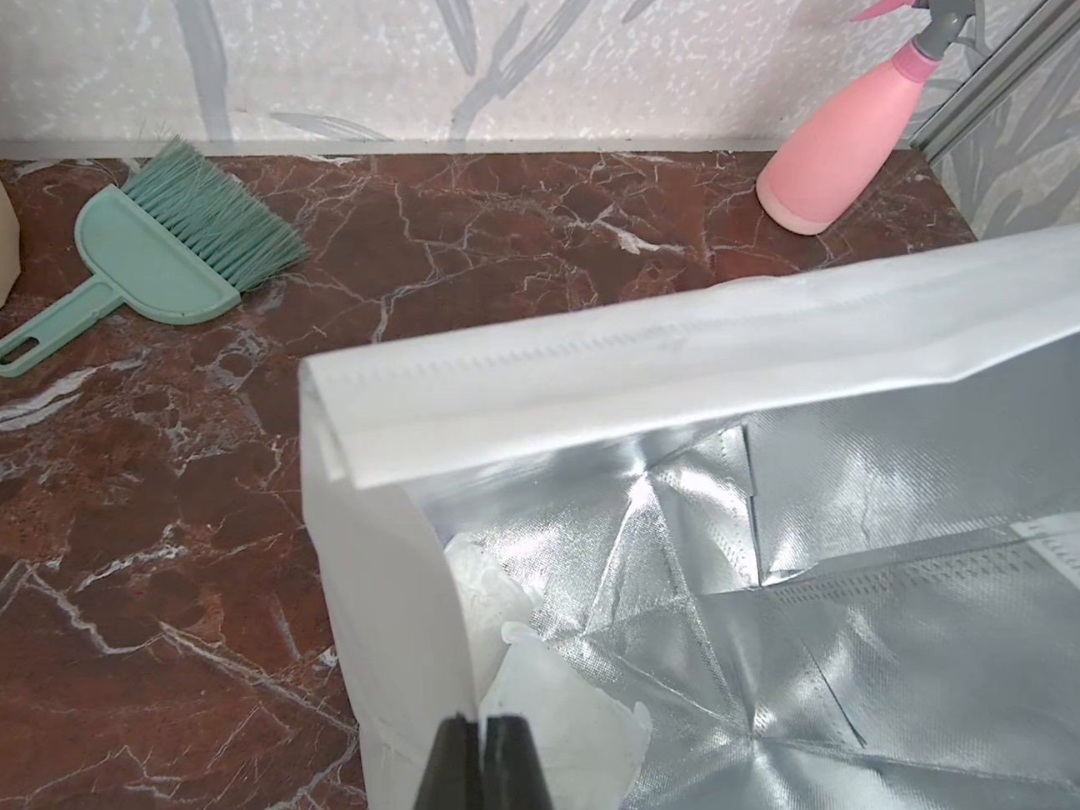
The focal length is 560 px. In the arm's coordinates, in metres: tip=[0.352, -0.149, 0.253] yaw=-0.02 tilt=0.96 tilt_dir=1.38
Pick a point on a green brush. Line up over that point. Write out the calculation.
Green brush: at (179, 242)
Where the gripper would land: (382, 735)
Error right in the image: about -0.161 m
Error up in the image: about 0.285 m
Image right, in the arm's axes = (cos(yaw), sin(yaw)) = (cos(-0.02), sin(-0.02)) = (1.000, -0.020)
Image up, in the arm's axes = (-sin(yaw), cos(yaw)) = (0.020, 1.000)
Move = error right * image right + error up * image up = -0.161 * (1.000, -0.020) + 0.285 * (0.020, 1.000) = (-0.155, 0.288) m
Target = tip + move = (0.352, -0.149) + (-0.155, 0.288) = (0.197, 0.139) m
Length of the move = sqrt((-0.155)^2 + 0.288^2) = 0.327 m
Lined up already (within 0.02 m)? 0.327 >= 0.02, so no
